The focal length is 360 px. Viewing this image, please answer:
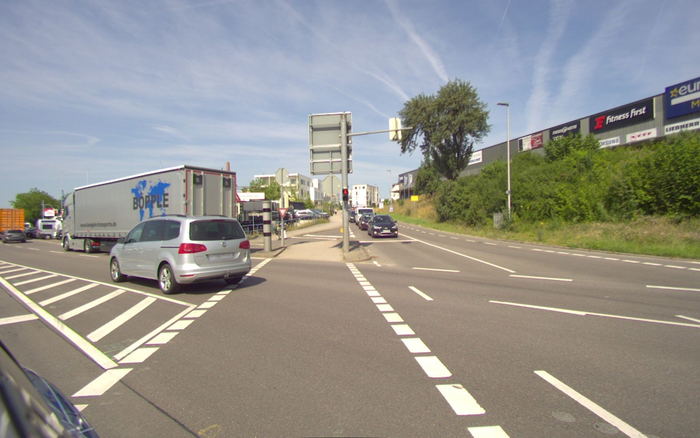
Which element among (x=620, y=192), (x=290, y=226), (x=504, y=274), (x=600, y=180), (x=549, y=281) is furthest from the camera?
(x=290, y=226)

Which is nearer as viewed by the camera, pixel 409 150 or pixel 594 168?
pixel 594 168

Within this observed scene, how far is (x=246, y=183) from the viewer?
1640 centimetres

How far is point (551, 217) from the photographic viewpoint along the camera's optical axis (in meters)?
23.4

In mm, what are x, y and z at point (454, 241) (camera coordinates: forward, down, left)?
(21767, 1406, -6546)

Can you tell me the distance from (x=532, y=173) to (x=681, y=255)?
1390cm

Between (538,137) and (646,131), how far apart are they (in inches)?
655

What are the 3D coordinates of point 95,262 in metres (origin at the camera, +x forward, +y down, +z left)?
(17.03, 2.03, 11.66)

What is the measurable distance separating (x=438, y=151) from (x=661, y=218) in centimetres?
2746

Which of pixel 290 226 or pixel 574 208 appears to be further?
pixel 290 226

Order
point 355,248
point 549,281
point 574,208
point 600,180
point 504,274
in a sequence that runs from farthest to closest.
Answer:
point 600,180 > point 574,208 > point 355,248 > point 504,274 > point 549,281

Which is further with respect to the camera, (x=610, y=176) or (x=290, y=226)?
(x=290, y=226)

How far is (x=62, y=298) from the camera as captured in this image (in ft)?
26.3

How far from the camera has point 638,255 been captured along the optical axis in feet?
45.4

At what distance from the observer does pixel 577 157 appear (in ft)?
82.3

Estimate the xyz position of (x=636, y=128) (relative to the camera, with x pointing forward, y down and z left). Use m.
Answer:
(39.15, -9.30, -31.40)

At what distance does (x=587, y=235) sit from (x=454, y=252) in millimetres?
7421

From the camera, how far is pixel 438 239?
77.2ft

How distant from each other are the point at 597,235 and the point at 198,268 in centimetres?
1849

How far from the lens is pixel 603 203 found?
21.1 meters

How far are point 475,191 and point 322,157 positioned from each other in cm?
1766

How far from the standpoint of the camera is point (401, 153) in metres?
46.2

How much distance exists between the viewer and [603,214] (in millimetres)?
21136
